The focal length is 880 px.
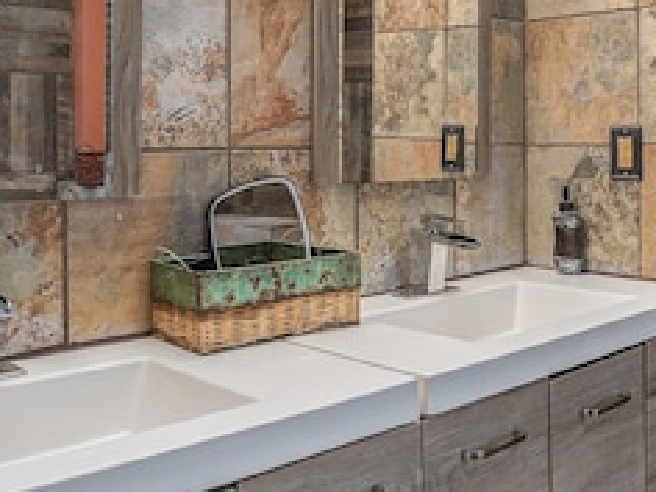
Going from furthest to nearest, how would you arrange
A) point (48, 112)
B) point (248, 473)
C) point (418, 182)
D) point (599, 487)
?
point (418, 182) → point (599, 487) → point (48, 112) → point (248, 473)

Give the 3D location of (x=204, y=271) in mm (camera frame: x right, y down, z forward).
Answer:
(-228, 40, 1670)

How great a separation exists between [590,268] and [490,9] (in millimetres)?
729

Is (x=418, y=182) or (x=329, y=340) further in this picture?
(x=418, y=182)

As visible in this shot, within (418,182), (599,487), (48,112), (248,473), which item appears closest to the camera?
(248,473)

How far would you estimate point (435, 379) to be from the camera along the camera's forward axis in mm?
1409

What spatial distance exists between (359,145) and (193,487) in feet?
3.31

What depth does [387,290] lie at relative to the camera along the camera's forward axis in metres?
2.12

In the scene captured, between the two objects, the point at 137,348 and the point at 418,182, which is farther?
the point at 418,182

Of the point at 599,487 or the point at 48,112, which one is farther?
the point at 599,487

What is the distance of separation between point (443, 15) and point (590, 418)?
101 cm

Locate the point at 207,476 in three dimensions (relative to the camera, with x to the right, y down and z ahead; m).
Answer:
(-0.15, 0.27, 1.13)

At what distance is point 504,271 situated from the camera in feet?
7.84

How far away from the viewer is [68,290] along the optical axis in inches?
62.4

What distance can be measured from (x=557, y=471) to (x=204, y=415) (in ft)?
2.36

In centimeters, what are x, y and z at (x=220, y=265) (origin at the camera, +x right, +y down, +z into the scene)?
(-20, 3, 173)

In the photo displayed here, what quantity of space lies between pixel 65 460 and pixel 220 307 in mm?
525

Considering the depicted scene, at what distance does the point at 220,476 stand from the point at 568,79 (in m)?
1.55

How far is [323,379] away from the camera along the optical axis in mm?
1384

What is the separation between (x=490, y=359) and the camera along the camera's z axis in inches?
59.0

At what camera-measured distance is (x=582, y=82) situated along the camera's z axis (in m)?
2.25

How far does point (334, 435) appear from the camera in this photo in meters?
1.28

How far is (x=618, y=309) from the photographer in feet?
6.02
